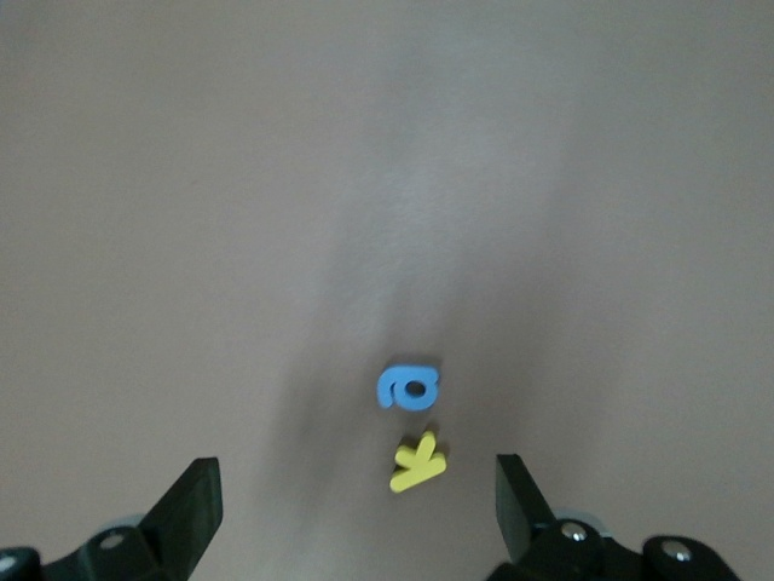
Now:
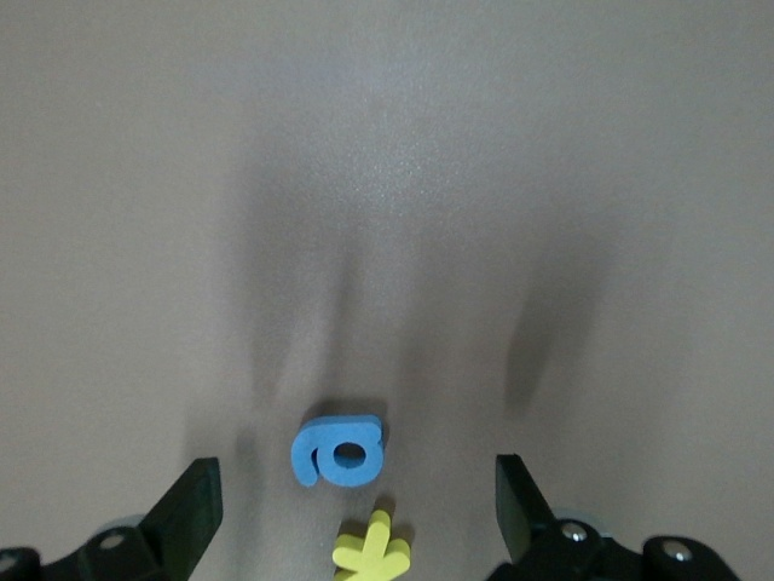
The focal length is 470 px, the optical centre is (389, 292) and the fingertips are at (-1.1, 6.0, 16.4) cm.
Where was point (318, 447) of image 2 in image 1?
[396, 382]
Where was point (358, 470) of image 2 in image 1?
[420, 399]
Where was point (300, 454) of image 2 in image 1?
[383, 386]
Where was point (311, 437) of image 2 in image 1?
[391, 375]
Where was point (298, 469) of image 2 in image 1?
[380, 395]
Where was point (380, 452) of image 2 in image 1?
[435, 389]
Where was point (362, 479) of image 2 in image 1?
[421, 406]
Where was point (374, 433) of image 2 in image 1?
[433, 376]
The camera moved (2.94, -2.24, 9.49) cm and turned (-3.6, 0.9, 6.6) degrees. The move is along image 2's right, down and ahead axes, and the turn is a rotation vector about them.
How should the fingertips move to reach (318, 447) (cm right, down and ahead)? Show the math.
In image 1: (396, 382)
Lens distortion: small
Corrected for the turn = (396, 382) rotated by (3.6, -0.9, -6.6) degrees = (397, 351)
Parallax in y = 351 - 447 = -96 px
Pixels from centre = 351 - 292 = 59 px
Depth = (focal length * move down - pixels from centre * move ahead) / parallax = (470 * (-2.24) - 59 * 9.49) / (-96) = (-1052.8 - 559.91) / (-96) = -1612.71 / (-96) = 16.8 cm
Right of the camera = (x - centre x) * depth / focal length = (318 - 389) * 16.8 / 470 = -2.5 cm
Down from the camera = (y - centre y) * depth / focal length = (447 - 292) * 16.8 / 470 = 5.5 cm
Offset = (right, down, depth) - fingertips = (-2.5, 5.5, 16.8) - (-1.1, 6.0, 16.4) = (-1.4, -0.5, 0.4) cm
Is that point where the fingertips would close? yes
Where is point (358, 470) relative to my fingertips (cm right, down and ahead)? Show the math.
In image 1: (420, 399)
Lens distortion: small
Corrected for the turn = (420, 399) rotated by (3.6, -0.9, -6.6) degrees = (423, 365)
Parallax in y = 365 - 470 = -105 px
Pixels from centre = 365 - 292 = 73 px
Depth = (focal length * move down - pixels from centre * move ahead) / parallax = (470 * (-2.24) - 73 * 9.49) / (-105) = (-1052.8 - 692.77) / (-105) = -1745.57 / (-105) = 16.6 cm
Right of the camera = (x - centre x) * depth / focal length = (358 - 389) * 16.6 / 470 = -1.1 cm
Down from the camera = (y - centre y) * depth / focal length = (470 - 292) * 16.6 / 470 = 6.3 cm
Offset = (right, down, depth) - fingertips = (-1.1, 6.3, 16.6) - (-1.1, 6.0, 16.4) = (0.0, 0.3, 0.2) cm
Is that point where the fingertips would close? yes
